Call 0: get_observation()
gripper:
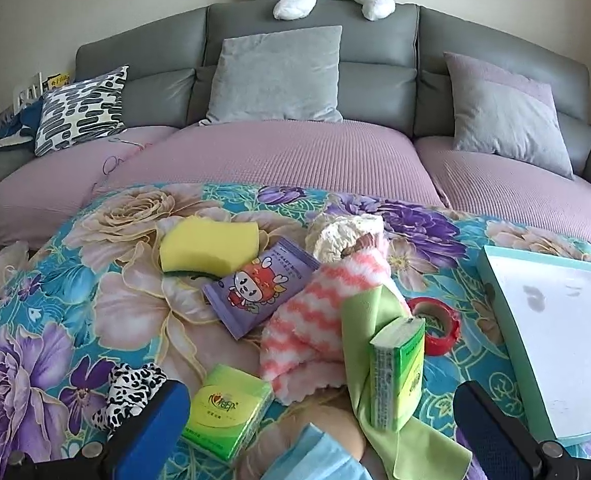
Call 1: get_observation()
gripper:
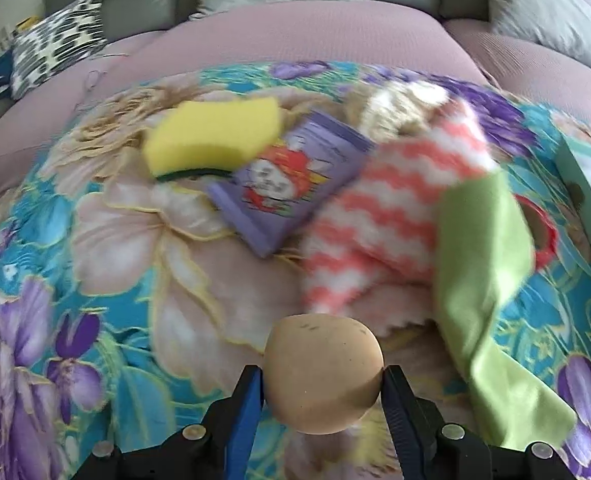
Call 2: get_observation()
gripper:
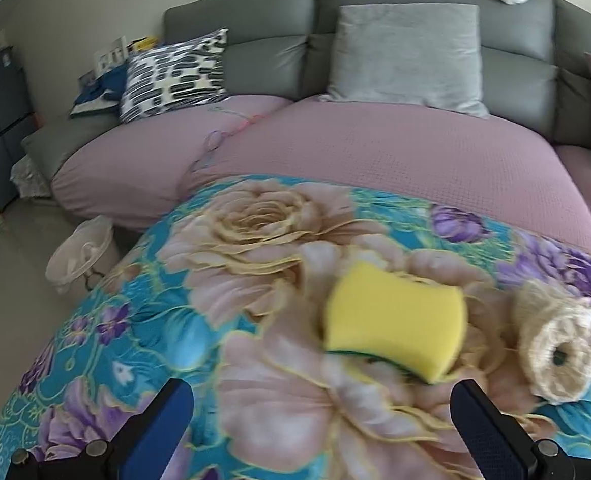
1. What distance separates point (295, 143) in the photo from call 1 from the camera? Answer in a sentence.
Point (295, 143) in the photo from call 1 sits 7.5 in from the camera.
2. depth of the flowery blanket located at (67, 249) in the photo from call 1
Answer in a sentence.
The camera sees the flowery blanket located at (67, 249) in the photo from call 1 at a depth of 8.1 in.
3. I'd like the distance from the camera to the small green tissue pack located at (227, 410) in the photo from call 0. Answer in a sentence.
Looking through the camera, the small green tissue pack located at (227, 410) in the photo from call 0 is about 6.9 in away.
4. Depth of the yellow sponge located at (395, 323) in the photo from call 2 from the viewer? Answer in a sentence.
The depth of the yellow sponge located at (395, 323) in the photo from call 2 is 7.7 in.
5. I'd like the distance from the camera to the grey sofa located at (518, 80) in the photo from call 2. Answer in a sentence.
The depth of the grey sofa located at (518, 80) in the photo from call 2 is 24.1 in.
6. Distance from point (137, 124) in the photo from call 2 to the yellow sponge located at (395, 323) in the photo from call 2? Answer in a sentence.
Point (137, 124) in the photo from call 2 lies at a distance from the yellow sponge located at (395, 323) in the photo from call 2 of about 40.5 in.
